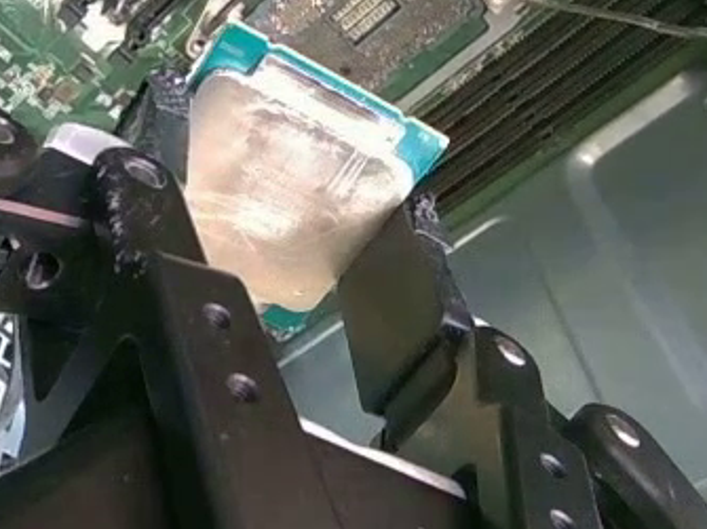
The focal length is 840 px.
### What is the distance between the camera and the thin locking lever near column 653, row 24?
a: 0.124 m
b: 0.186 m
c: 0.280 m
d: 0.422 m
c

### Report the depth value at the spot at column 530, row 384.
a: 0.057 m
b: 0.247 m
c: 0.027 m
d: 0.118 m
d

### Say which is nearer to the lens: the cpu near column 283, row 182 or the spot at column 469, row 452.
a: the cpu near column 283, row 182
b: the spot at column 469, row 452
b

